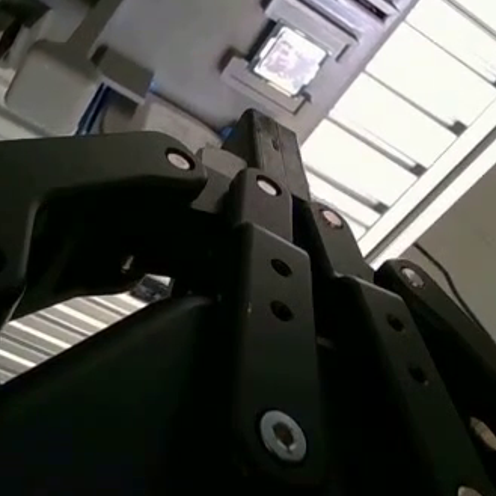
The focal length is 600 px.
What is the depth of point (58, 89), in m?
0.226
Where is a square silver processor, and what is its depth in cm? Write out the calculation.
Location: (290, 61)
Opposite edges: (264, 44), (314, 77)
Size in the image = √((314 − 264)² + (77 − 44)²) = 60 px
Actual size ≈ 3.6 cm
Distance from the camera = focal length × actual size / size in the image = 600 × 3.6 / 60 = 36.0 cm
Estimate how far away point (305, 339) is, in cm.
7.8
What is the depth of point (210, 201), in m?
0.112
